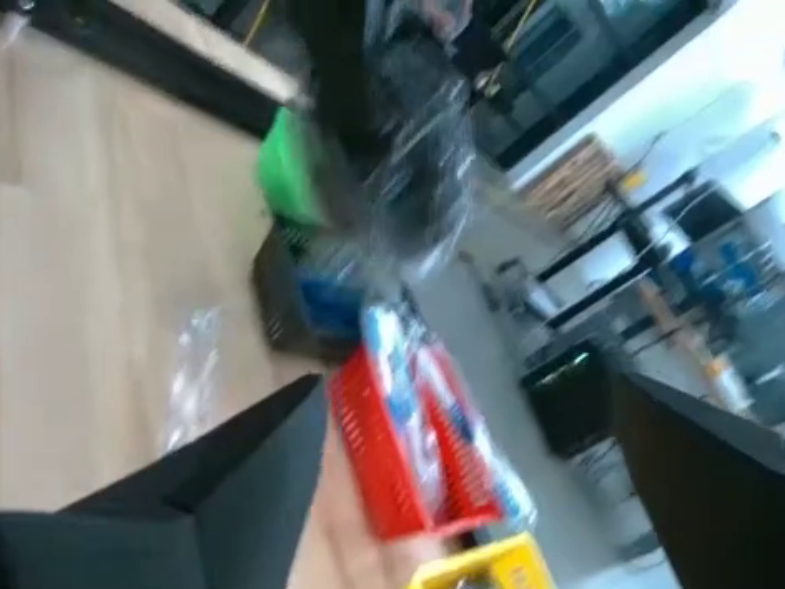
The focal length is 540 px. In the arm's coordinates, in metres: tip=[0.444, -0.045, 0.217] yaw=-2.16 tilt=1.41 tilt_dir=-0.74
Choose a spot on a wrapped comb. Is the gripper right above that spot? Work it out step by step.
Wrapped comb: pixel (409, 158)
Spot straight below the gripper: below the picture
Offset right in the picture: about -0.015 m
Offset up in the picture: about 0.137 m
Picture right, in the arm's axes = (cos(yaw), sin(yaw)) = (cos(-2.16), sin(-2.16)) = (-0.556, -0.831)
Picture up, in the arm's axes = (-sin(yaw), cos(yaw)) = (0.831, -0.556)
Move = offset right * picture right + offset up * picture up = -0.015 * (-0.556, -0.831) + 0.137 * (0.831, -0.556) = (0.122, -0.064) m
Goal = tip + move = (0.444, -0.045) + (0.122, -0.064) = (0.566, -0.109) m
Length of the move = sqrt(0.122^2 + (-0.064)^2) = 0.138 m
Lined up (within 0.02 m)? 0.138 >= 0.02, so no
